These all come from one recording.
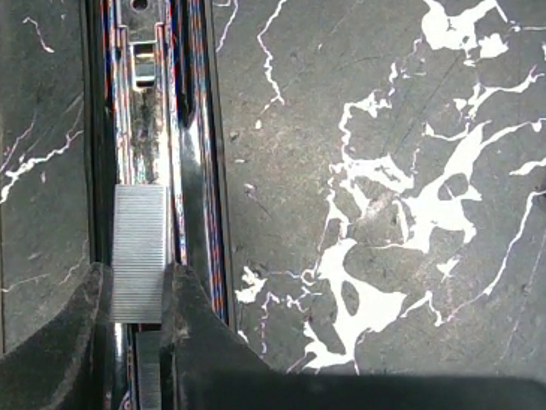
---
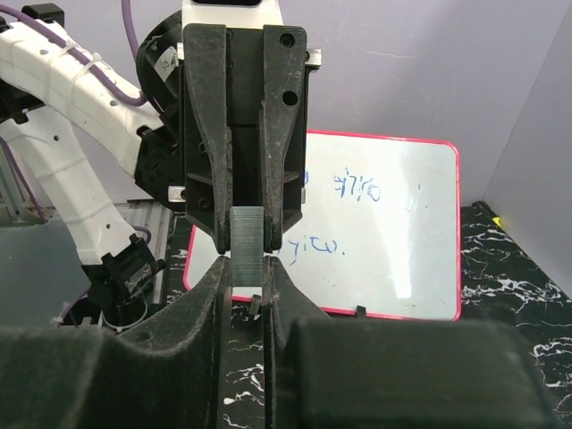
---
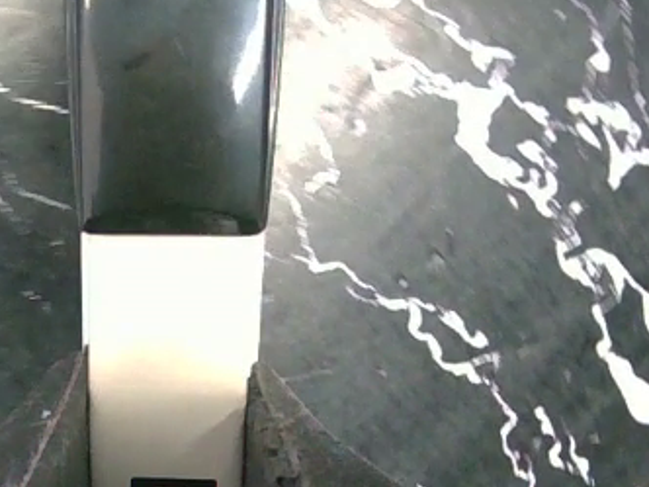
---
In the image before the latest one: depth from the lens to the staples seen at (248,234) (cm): 14.9
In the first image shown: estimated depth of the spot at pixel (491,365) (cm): 19.5
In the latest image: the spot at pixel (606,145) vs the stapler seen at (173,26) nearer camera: stapler seen at (173,26)
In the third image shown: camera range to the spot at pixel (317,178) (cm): 18.1
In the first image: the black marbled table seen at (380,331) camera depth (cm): 19.2
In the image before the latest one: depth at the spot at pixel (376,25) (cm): 69.2
